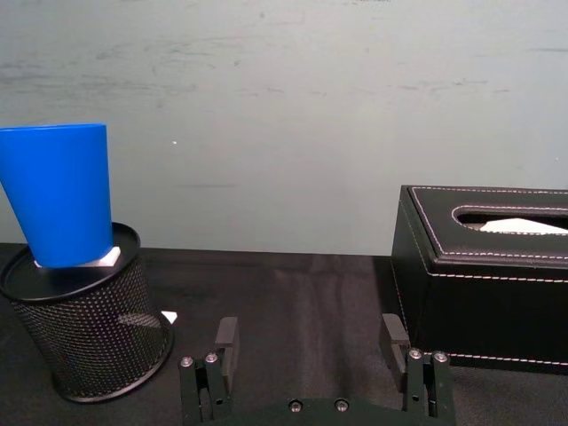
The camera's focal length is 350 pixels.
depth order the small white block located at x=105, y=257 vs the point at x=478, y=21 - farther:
The point at x=478, y=21.
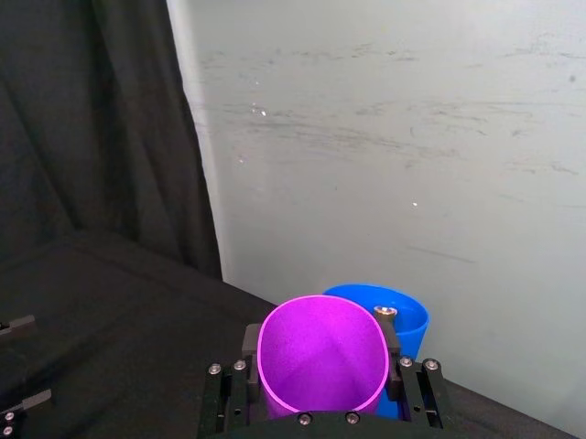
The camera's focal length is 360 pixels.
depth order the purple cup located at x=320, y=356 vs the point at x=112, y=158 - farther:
The point at x=112, y=158.
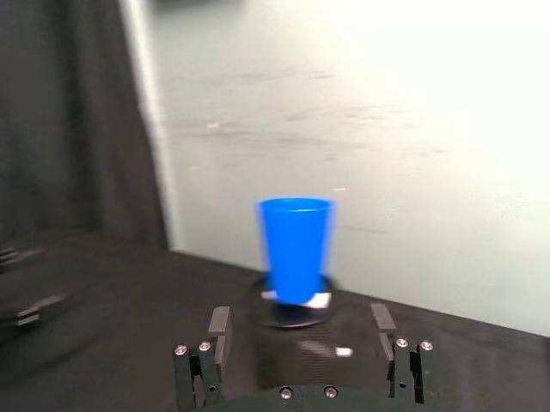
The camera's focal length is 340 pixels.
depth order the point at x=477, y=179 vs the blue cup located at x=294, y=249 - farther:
The point at x=477, y=179.
